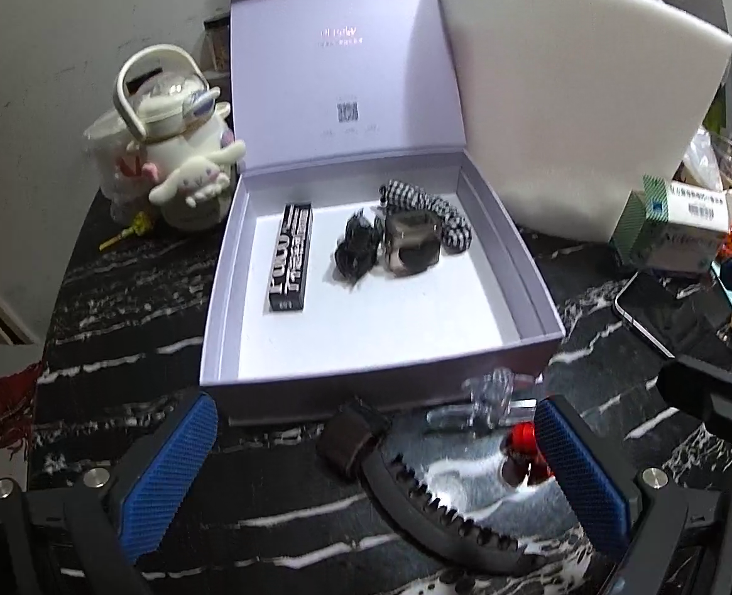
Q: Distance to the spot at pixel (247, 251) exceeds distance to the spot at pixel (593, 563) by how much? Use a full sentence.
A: Along the optical axis, the spot at pixel (247, 251) is offset behind the spot at pixel (593, 563) by 16.9 centimetres.
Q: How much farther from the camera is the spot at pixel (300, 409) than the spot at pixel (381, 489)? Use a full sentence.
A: Relative to the camera, the spot at pixel (300, 409) is deeper than the spot at pixel (381, 489) by 3.7 centimetres.
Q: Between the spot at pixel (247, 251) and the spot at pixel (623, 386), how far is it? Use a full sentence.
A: Measured point to point, the spot at pixel (623, 386) and the spot at pixel (247, 251) are 33.5 centimetres apart.
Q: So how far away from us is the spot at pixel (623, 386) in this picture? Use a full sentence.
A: Seen from the camera, the spot at pixel (623, 386) lies at a depth of 24.1 centimetres.
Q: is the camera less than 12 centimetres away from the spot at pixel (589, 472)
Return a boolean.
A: True
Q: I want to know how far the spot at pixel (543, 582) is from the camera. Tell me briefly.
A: The depth of the spot at pixel (543, 582) is 16.5 centimetres.
